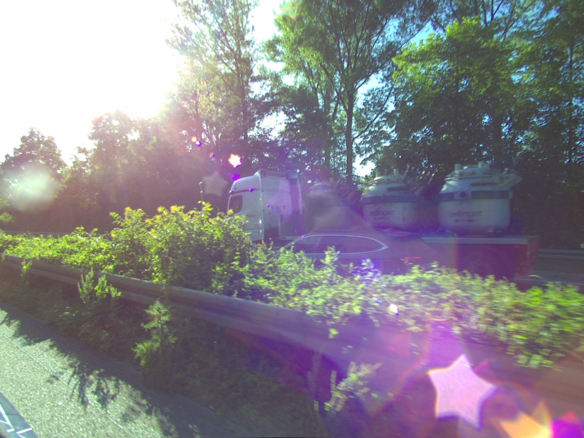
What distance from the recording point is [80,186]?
148 feet

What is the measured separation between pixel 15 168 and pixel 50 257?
222ft

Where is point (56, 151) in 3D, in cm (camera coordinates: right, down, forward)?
(-4286, -1194, 6512)

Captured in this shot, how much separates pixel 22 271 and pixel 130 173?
3062 cm

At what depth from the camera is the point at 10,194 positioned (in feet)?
208

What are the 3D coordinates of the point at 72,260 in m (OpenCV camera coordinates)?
(-3.80, 0.70, 6.22)

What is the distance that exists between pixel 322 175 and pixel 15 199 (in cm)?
6077

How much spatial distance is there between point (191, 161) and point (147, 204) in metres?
9.21

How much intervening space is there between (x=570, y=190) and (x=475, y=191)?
7.51ft

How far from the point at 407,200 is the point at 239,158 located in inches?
816

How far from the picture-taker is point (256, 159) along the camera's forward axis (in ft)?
119

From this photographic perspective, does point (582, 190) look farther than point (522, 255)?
Yes

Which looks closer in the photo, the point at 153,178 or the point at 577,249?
the point at 577,249

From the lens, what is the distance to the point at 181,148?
3471 cm

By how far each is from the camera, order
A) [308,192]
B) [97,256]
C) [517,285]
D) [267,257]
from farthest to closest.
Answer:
[308,192]
[97,256]
[267,257]
[517,285]

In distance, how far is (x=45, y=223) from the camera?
176ft

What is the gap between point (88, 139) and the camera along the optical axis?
139 ft

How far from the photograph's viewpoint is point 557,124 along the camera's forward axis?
1959 centimetres

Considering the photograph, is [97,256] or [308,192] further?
[308,192]

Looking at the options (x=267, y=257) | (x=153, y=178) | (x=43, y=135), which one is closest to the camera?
(x=267, y=257)

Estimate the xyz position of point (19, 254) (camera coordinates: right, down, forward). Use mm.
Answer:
(-6851, 869, 9011)

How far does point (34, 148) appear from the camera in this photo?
60.4m

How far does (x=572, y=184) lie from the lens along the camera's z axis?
8745 mm
